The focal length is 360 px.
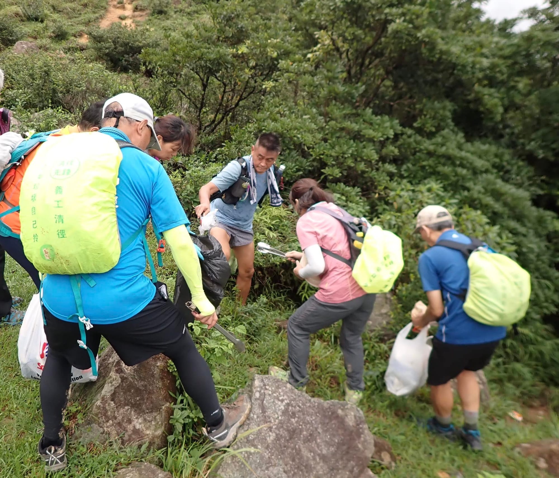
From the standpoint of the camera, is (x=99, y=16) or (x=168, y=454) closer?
(x=168, y=454)

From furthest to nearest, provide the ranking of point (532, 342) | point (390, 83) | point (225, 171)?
1. point (390, 83)
2. point (532, 342)
3. point (225, 171)

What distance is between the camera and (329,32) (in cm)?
639

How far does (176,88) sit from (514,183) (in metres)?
5.92

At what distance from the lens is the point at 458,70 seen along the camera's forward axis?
601 cm

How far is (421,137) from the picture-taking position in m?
6.11

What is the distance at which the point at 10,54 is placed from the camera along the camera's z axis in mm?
9391

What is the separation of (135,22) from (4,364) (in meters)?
18.5

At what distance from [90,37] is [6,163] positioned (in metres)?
15.2

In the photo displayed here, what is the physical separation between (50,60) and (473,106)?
9095 mm

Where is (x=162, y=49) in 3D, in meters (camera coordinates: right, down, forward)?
(-2.69, -4.35, 8.23)

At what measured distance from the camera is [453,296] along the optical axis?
2.58 metres

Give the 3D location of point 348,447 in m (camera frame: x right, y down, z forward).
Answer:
(0.44, 1.33, 2.29)

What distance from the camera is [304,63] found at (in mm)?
5816

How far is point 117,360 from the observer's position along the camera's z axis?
239 centimetres

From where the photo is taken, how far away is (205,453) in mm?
2127

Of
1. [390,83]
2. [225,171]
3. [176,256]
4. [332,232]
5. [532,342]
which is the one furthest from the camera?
[390,83]

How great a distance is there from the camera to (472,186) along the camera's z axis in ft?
17.5

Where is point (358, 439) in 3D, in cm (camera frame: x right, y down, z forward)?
(51, 131, 233)

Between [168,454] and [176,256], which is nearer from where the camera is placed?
[176,256]

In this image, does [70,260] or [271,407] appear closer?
[70,260]

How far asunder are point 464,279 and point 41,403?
2.69 meters

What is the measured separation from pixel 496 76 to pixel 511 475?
6.24m
